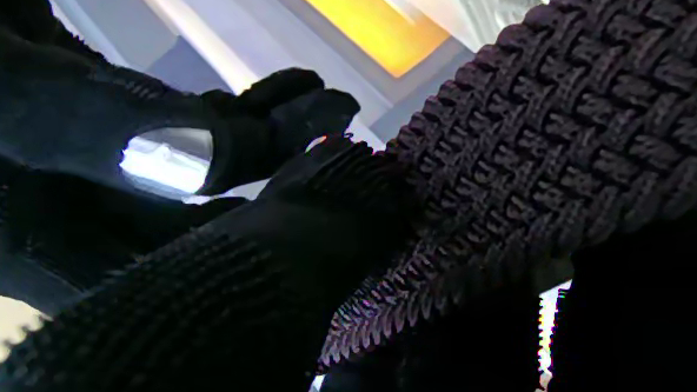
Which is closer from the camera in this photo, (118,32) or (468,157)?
(468,157)

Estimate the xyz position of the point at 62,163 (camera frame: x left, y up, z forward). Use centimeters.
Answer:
(5.2, 0.6, 13.1)

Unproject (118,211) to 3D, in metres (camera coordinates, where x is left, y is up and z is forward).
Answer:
(0.058, -0.004, 0.179)

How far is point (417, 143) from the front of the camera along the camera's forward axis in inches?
3.83

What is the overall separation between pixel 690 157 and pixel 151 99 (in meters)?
0.097

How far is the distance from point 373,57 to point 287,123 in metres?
0.407

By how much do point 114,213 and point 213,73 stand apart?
1.605 ft

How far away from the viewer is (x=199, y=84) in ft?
2.127

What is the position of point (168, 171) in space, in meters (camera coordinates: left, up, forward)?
(0.033, 0.005, 0.132)

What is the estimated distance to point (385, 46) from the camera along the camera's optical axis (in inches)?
23.66

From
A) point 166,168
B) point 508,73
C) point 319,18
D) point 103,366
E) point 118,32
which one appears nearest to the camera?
point 103,366

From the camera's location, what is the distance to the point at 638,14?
71 millimetres

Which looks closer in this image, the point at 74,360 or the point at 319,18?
the point at 74,360

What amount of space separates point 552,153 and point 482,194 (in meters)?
0.013

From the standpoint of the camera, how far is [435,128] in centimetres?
9.4

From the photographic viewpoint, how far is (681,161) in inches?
2.73

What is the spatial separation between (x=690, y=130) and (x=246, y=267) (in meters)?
0.052

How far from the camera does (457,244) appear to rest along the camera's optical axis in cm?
9.4

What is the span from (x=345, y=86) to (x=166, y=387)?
54.3 cm

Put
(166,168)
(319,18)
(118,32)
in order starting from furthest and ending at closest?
(118,32)
(319,18)
(166,168)

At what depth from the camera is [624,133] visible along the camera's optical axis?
2.87 inches

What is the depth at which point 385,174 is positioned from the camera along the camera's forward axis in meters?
0.096
